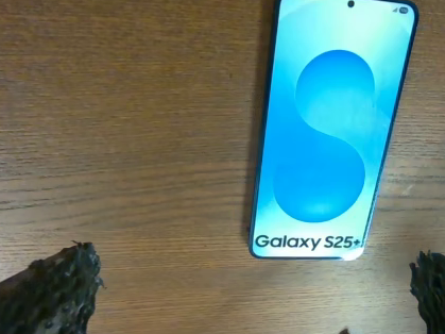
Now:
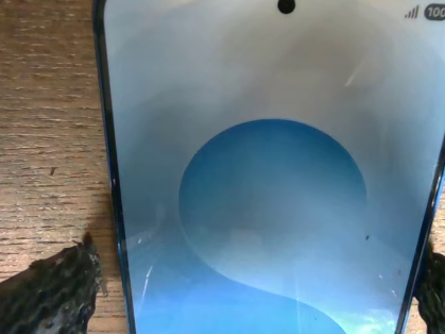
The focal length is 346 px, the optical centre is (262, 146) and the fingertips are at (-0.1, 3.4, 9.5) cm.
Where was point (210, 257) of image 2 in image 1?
[304, 114]
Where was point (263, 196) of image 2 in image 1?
[333, 84]
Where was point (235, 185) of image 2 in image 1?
[322, 78]
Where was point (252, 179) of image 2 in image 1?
[329, 76]
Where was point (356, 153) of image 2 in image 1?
[371, 66]
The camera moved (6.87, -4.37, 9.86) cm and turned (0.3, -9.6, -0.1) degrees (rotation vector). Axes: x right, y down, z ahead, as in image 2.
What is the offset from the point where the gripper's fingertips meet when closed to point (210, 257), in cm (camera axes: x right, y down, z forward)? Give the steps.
Same point in image 1: (304, 114)
Lens distortion: small
Corrected for the turn = (304, 114) rotated by (-0.3, 9.6, 0.1) degrees = (365, 115)
Shift in x = 365 - 210 = 155 px
Pixels from centre = 365 - 262 = 103 px
Depth = (focal length * move right - pixels from centre * move ahead) / shift = (346 * 6.87 - 103 * 9.86) / 155 = (2377.02 - 1015.58) / 155 = 1361.44 / 155 = 8.8 cm
Right of the camera = (x - centre x) * depth / focal length = (210 - 262) * 8.8 / 346 = -1.3 cm
Down from the camera = (y - centre y) * depth / focal length = (257 - 146) * 8.8 / 346 = 2.8 cm
Offset = (right, down, depth) - fingertips = (-1.3, 2.8, 8.8) - (-0.1, 3.4, 9.5) = (-1.2, -0.6, -0.7) cm
Would closing now pinch that exact spot? yes
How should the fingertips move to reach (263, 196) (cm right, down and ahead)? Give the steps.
Same point in image 1: (333, 84)
Lens distortion: small
Corrected for the turn = (333, 84) rotated by (-0.3, 9.6, 0.1) degrees = (396, 83)
Shift in x = 396 - 263 = 133 px
Pixels from centre = 396 - 262 = 134 px
Depth = (focal length * move right - pixels from centre * move ahead) / shift = (346 * 6.87 - 134 * 9.86) / 133 = (2377.02 - 1321.24) / 133 = 1055.78 / 133 = 7.9 cm
Right of the camera = (x - centre x) * depth / focal length = (263 - 262) * 7.9 / 346 = 0.0 cm
Down from the camera = (y - centre y) * depth / focal length = (196 - 146) * 7.9 / 346 = 1.1 cm
Offset = (right, down, depth) - fingertips = (0.0, 1.1, 7.9) - (-0.1, 3.4, 9.5) = (0.1, -2.3, -1.6) cm
Would closing now pinch that exact spot? no
